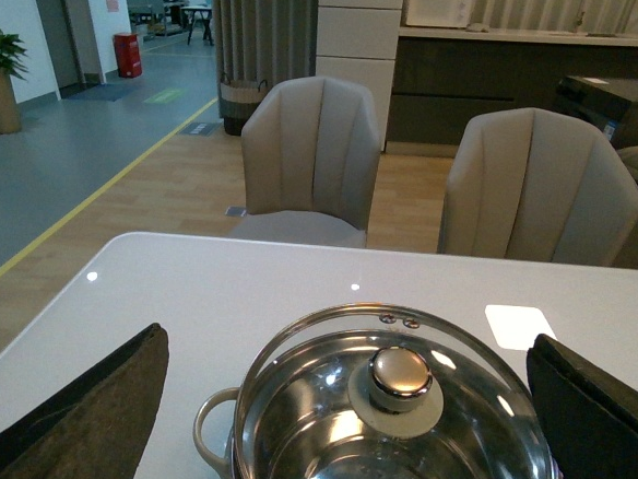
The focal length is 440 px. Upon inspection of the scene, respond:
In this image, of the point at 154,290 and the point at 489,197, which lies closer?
the point at 154,290

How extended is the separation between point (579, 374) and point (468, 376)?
0.294 meters

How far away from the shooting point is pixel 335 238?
1.474m

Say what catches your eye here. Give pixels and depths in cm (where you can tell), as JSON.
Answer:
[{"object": "lid knob", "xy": [401, 377], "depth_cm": 30.0}, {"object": "pot", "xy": [200, 430]}]

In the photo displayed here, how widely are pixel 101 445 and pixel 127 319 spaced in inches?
24.77

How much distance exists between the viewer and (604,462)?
0.255 feet

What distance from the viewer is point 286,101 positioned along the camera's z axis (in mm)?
1484

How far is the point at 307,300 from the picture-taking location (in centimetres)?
70.1

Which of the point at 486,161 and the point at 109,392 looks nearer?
the point at 109,392

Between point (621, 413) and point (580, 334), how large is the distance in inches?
26.76

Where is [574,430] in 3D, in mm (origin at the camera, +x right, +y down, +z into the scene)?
(50, 37, 85)

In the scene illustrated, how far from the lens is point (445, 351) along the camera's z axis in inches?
15.21

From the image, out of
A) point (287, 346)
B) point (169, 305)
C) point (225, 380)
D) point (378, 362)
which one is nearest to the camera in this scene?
point (378, 362)

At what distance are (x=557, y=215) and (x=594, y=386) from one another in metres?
1.279

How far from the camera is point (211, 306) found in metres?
0.679

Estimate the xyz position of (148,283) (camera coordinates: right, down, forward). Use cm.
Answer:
(-28.9, 7.5, 72.7)

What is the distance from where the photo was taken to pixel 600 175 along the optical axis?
1.111 m

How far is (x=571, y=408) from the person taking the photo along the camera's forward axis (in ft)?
0.279
